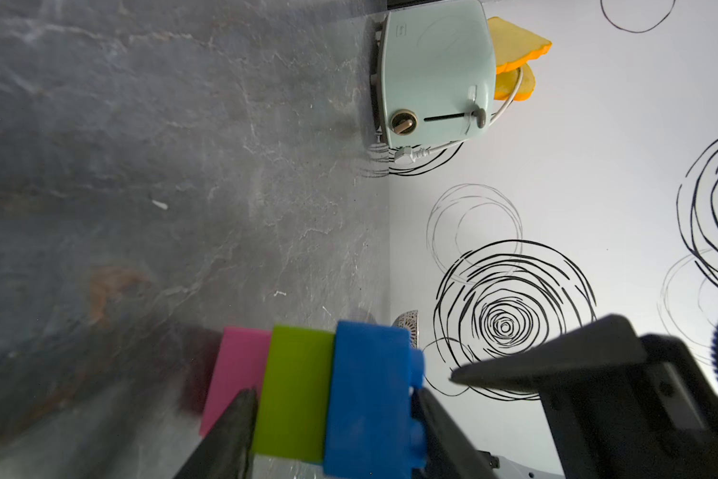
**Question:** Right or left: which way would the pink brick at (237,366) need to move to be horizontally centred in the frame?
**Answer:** right

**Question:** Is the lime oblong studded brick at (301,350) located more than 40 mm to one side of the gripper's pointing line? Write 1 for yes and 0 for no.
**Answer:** 0

